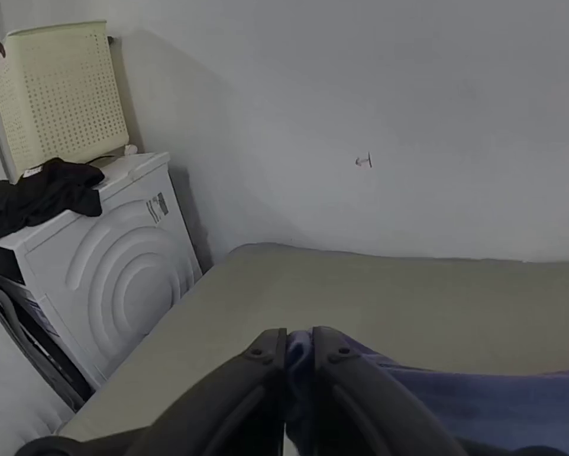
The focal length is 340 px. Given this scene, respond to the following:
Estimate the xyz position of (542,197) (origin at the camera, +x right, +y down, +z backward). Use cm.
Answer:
(67.9, -6.4, -71.0)

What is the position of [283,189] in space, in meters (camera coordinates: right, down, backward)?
(-0.003, -0.119, -1.027)

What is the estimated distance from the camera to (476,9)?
56.9 cm

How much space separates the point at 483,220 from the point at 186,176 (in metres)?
0.980

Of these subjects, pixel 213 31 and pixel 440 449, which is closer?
pixel 440 449

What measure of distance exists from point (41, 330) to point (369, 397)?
920 mm

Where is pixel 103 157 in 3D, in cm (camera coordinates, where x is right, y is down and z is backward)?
(-62.8, -23.1, -104.0)

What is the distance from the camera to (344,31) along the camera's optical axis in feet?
2.372

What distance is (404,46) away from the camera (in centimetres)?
68.5

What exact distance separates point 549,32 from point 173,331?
1.154 metres

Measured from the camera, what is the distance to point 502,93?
2.099ft

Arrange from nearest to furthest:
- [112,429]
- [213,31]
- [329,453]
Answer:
[329,453] → [112,429] → [213,31]

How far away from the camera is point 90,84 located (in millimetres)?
889

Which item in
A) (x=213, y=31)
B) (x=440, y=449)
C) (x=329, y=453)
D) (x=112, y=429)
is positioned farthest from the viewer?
(x=213, y=31)

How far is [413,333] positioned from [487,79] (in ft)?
1.994

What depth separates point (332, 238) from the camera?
104.2 centimetres

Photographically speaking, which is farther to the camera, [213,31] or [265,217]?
[265,217]

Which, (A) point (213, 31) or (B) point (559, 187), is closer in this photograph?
(B) point (559, 187)

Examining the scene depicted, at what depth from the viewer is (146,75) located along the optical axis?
1.019 meters

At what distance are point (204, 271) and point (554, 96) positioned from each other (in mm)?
1339

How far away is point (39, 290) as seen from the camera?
0.624 meters

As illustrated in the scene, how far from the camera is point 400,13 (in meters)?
0.648

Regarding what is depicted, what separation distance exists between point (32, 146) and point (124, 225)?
14.45 inches
